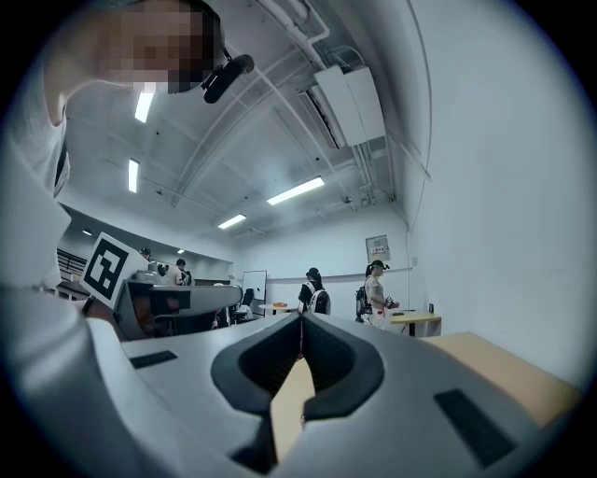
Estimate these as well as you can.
The distance from the camera to the surface at (x=362, y=282) is 2.89 m.
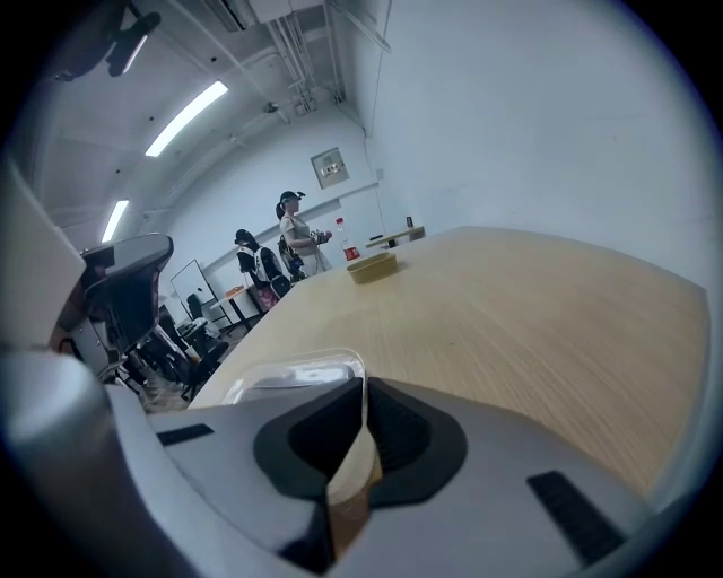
The distance from the camera to the surface at (x=403, y=222) is 2.24 m.
